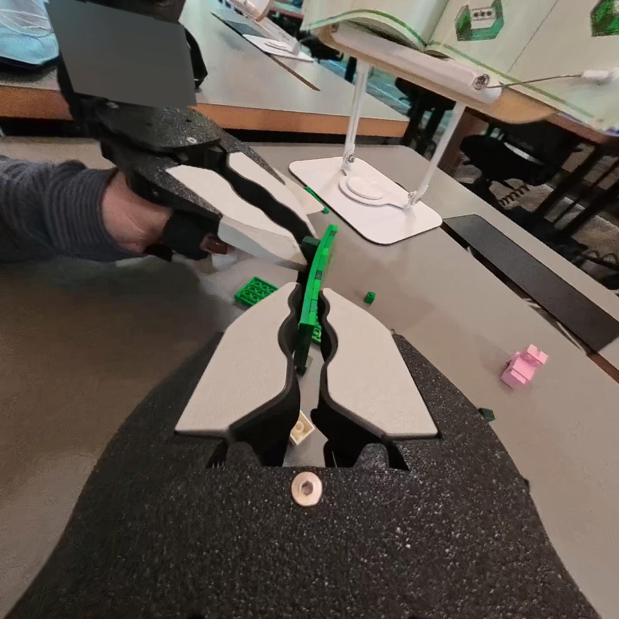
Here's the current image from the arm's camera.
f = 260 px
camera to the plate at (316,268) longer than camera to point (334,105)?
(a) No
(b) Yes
(a)
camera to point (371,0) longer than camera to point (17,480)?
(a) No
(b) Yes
(b)
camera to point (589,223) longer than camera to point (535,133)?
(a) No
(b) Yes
(b)
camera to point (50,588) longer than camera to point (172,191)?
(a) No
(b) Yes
(a)
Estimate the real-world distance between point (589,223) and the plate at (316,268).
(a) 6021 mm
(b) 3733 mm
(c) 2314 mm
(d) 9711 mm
(b)
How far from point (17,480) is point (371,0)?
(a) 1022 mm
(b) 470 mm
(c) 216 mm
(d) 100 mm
(b)
